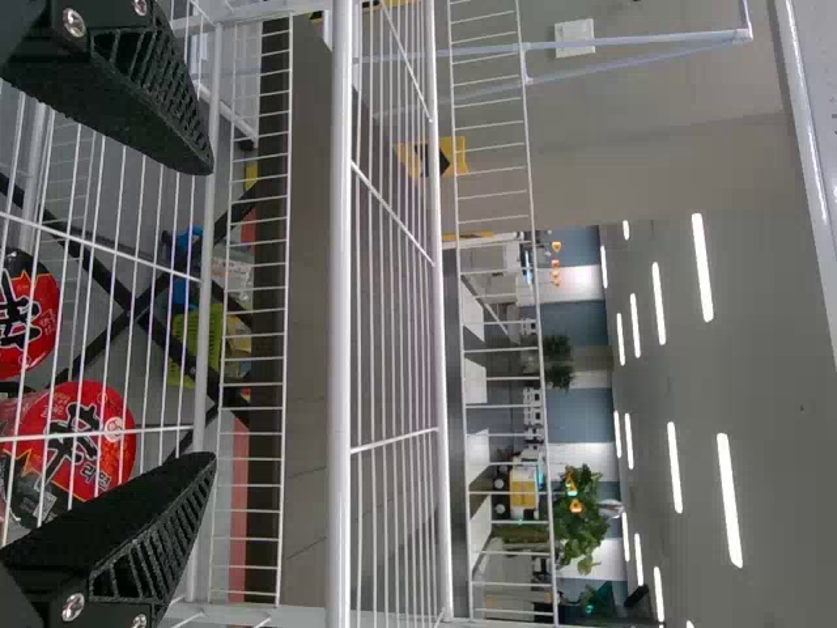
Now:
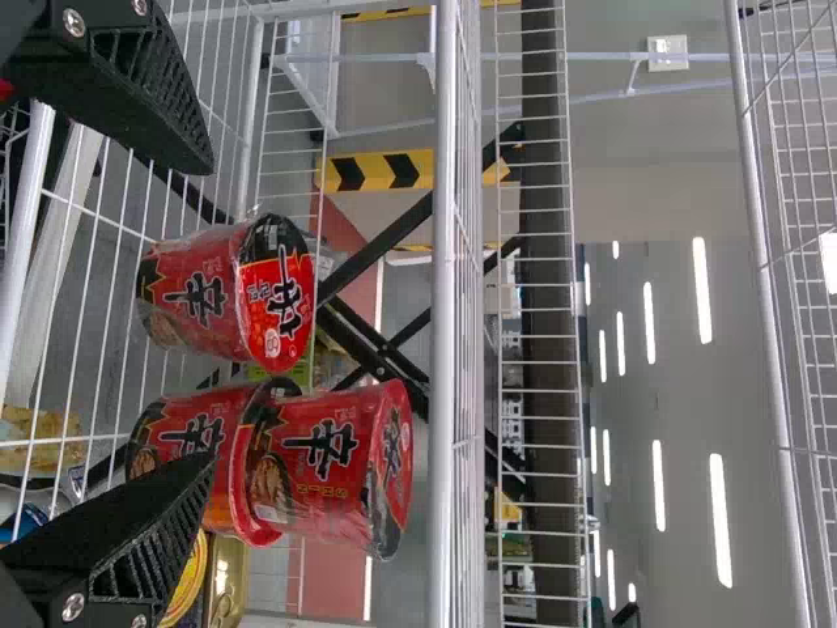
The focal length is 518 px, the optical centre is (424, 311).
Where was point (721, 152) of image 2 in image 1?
[753, 116]
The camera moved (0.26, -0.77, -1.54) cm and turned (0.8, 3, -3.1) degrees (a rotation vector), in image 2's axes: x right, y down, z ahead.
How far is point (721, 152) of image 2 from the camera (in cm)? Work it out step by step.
In image 1: (753, 116)
Lens distortion: small
Without the rotation = (753, 116) rotated by (-0.8, -3, 3.1) degrees = (724, 147)
Disparity in y = 147 - 152 = -5 px, too small to triangulate
Depth: about 150.9 cm
